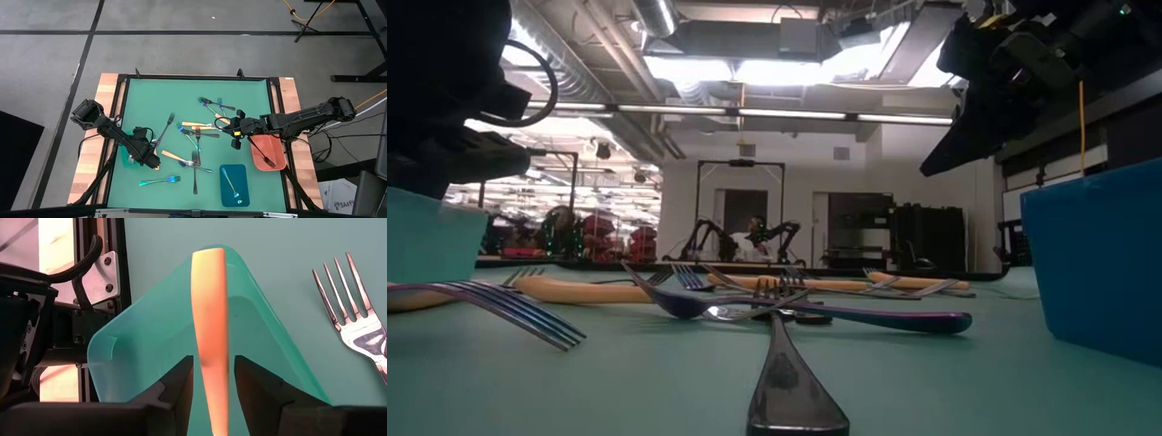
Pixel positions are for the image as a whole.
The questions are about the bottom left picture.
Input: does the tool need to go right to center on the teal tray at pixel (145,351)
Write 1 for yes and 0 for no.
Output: 0
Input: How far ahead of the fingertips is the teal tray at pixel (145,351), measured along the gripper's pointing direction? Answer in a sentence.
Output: The along-axis distance from the fingertips to the teal tray at pixel (145,351) works out to 9.3 cm.
